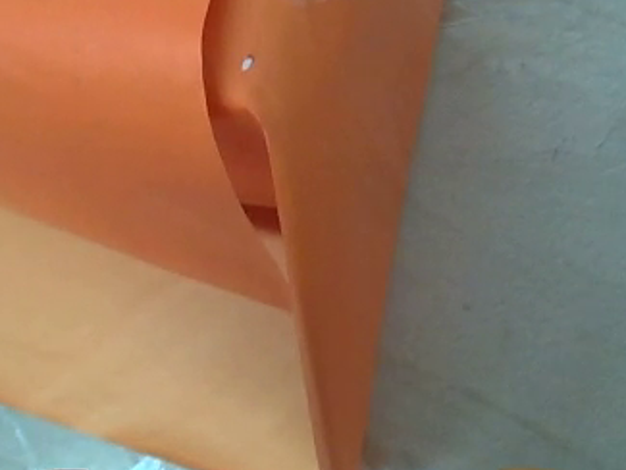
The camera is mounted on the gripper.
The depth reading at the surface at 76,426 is 17.7 centimetres.
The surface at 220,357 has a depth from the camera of 16.7 centimetres.
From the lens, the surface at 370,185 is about 13.1 centimetres away.
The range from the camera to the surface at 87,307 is 18.0 centimetres.
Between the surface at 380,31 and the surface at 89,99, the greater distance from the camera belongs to the surface at 380,31.
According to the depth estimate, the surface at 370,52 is 11.6 centimetres from the camera.
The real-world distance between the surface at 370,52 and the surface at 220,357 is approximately 8.0 centimetres.
